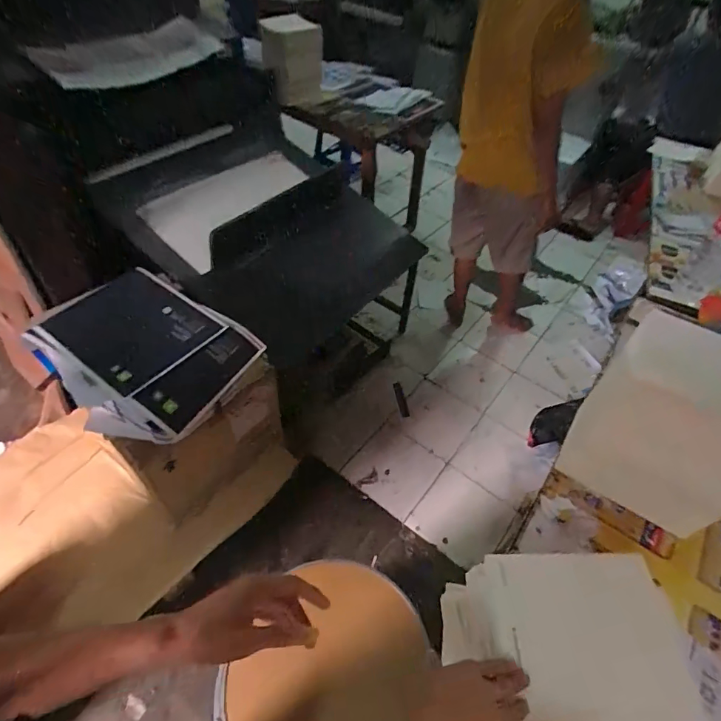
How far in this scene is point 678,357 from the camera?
0.669 meters

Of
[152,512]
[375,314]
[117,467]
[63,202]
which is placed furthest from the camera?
[375,314]

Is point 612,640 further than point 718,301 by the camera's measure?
No

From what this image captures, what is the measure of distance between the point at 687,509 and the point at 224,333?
1.007 metres

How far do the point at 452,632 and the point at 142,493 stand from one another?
1.271 metres

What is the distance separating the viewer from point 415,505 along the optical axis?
65.50 inches

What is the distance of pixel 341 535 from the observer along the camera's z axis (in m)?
1.617

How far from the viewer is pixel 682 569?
2.270 ft

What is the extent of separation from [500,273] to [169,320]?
2.060 meters

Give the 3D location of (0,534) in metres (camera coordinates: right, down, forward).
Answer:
(-1.117, 0.542, 1.408)

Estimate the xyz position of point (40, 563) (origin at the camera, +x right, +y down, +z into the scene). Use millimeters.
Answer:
(-960, 613, 1356)

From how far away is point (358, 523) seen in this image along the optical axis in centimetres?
163.6

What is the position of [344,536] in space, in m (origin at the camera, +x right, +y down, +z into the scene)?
(-0.054, 0.647, 1.615)

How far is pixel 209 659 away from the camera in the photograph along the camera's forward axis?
1.301ft

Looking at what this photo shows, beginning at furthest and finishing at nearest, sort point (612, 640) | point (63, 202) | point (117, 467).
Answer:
1. point (117, 467)
2. point (63, 202)
3. point (612, 640)

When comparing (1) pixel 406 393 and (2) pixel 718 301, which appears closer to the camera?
(2) pixel 718 301

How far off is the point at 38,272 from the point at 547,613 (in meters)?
1.512

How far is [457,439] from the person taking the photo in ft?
6.386

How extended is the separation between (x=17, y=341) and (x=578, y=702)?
89.59 inches

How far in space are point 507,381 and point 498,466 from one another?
23.07 inches

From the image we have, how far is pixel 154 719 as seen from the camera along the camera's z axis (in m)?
1.219

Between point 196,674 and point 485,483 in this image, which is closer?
point 196,674

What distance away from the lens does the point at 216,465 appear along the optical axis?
55.13 inches
